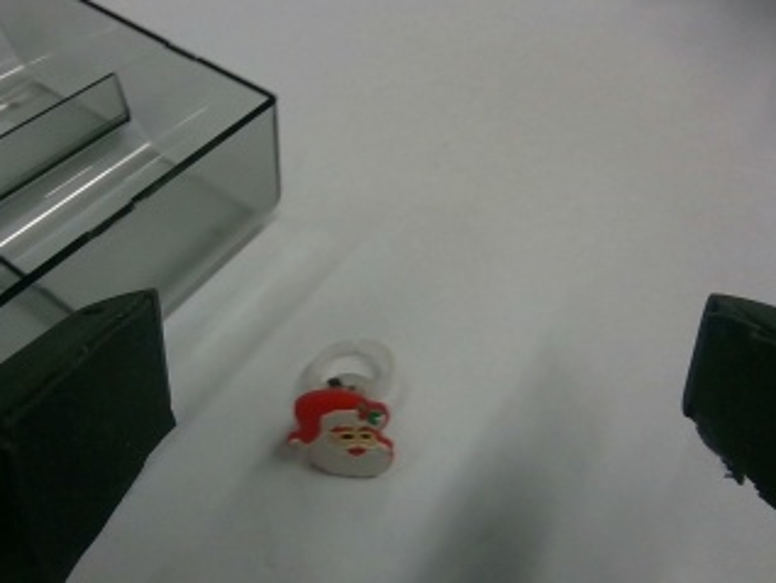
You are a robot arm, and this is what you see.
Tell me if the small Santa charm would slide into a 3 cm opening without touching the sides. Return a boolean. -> true
